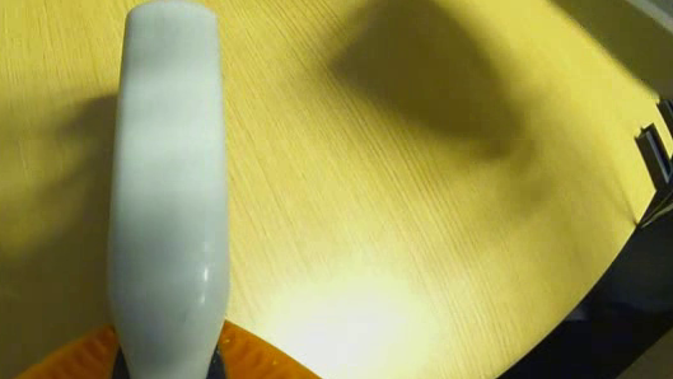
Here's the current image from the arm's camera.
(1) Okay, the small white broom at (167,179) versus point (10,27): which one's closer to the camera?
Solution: small white broom at (167,179)
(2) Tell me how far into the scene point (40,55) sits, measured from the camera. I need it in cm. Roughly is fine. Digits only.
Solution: 19
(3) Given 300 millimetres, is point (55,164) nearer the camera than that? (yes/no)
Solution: yes
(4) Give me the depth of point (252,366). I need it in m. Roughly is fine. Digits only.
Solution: 0.12
